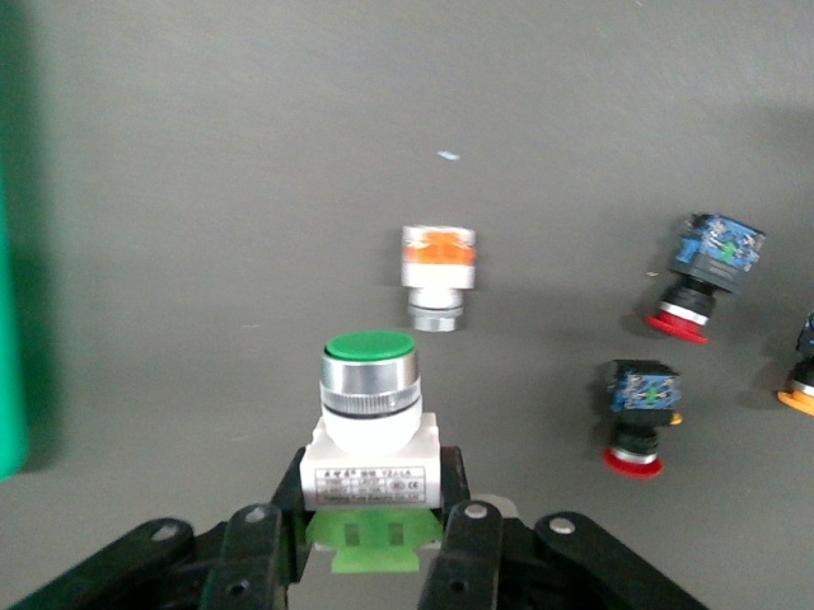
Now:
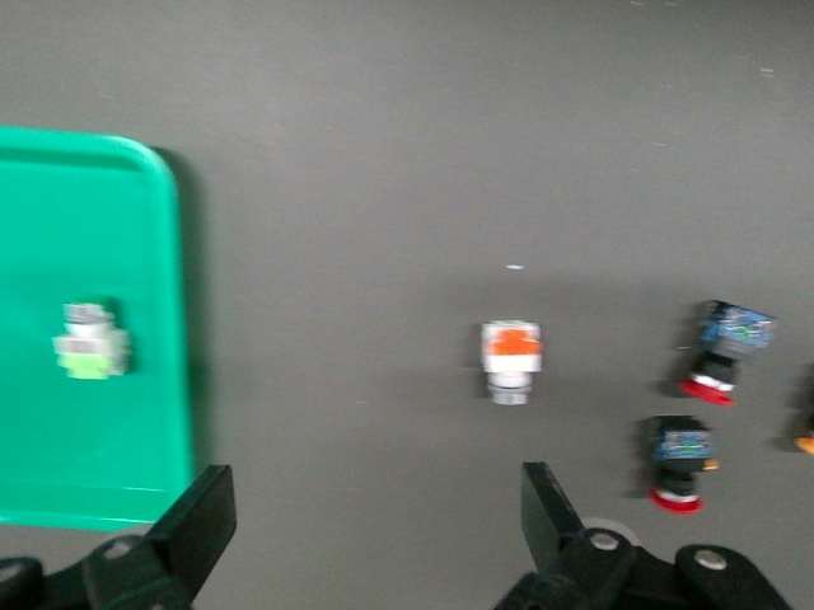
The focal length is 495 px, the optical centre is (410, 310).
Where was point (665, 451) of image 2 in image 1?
[624, 400]
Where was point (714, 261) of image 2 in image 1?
[696, 157]
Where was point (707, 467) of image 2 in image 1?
[672, 420]
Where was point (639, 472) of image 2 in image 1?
[591, 424]
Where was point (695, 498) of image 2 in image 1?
[654, 459]
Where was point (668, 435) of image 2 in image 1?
[628, 379]
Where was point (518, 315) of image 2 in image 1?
[449, 216]
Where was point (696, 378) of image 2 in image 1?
[666, 306]
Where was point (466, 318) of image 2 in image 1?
[382, 215]
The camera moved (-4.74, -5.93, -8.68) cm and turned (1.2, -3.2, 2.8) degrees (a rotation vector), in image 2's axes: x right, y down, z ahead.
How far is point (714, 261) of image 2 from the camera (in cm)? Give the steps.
In image 1: (696, 157)
Lens distortion: small
Corrected for the turn = (696, 157) rotated by (-1.2, 3.2, -2.8) degrees = (724, 148)
Disparity in y = 148 - 261 = -113 px
Pixels from centre = 148 - 310 = -162 px
Depth = (focal length * move down - pixels from centre * move ahead) / disparity = (495 * (-5.93) - (-162) * (-8.68)) / (-113) = (-2935.35 - 1406.16) / (-113) = -4341.51 / (-113) = 38.4 cm
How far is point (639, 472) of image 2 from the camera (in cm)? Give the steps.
In image 1: (591, 424)
Lens distortion: small
Corrected for the turn = (591, 424) rotated by (-1.2, 3.2, -2.8) degrees = (630, 428)
Disparity in y = 428 - 472 = -44 px
Pixels from centre = 428 - 310 = 118 px
Depth = (focal length * move down - pixels from centre * move ahead) / disparity = (495 * (-5.93) - 118 * (-8.68)) / (-44) = (-2935.35 - (-1024.24)) / (-44) = -1911.11 / (-44) = 43.4 cm
